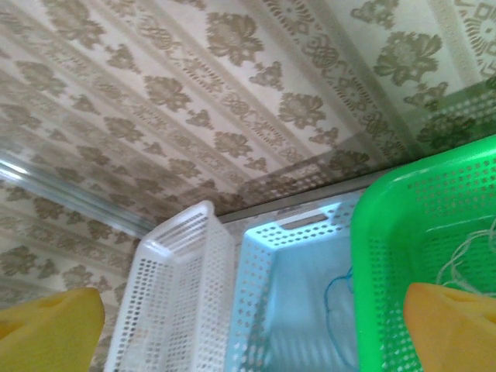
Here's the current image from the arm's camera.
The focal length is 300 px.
What's the lateral misalignment of the blue basket at 293,317 relative to the jaws?

0.065 m right

How far is the green plastic basket at 417,213 displaced sideways from the gripper fingers?

0.202 m right

How far must the jaws travel forward to reach the level of the green plastic basket at 417,213?

about 0.243 m

quick one: wrist camera frame, up or down for the fingers to point at the blue basket at 293,317

down

